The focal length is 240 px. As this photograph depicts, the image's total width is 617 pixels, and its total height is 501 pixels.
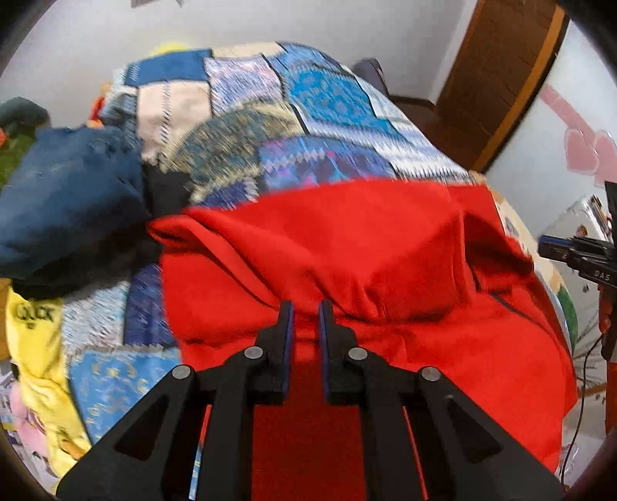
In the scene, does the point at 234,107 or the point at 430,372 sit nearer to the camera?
the point at 430,372

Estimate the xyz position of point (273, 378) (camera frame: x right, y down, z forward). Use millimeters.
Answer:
(-12, 44, 71)

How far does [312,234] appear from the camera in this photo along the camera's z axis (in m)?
0.211

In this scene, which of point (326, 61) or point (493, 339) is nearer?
point (493, 339)

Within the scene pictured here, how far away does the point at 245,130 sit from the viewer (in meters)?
0.317

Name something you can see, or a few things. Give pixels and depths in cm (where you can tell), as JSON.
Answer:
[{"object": "dark blue garment", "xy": [66, 200]}, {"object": "blue patchwork cover", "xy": [301, 116], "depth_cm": 33.1}, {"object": "wooden door", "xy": [498, 77]}, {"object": "large red garment", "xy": [347, 251], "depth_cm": 20.0}, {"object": "yellow printed cloth", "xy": [39, 347]}]

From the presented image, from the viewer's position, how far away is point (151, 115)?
0.323m

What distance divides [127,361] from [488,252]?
1.210 ft

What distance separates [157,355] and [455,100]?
2.310 m

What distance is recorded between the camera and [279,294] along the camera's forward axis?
0.161 m

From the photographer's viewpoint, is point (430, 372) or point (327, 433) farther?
point (327, 433)

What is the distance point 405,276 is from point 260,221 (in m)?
0.136

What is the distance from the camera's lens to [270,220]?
0.219m

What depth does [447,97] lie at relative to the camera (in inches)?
58.29

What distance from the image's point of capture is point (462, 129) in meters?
1.490

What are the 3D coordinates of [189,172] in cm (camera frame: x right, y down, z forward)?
(-18.0, -11.6, 31.2)

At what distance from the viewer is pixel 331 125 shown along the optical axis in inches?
13.59

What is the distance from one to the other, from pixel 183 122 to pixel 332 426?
1.704 ft
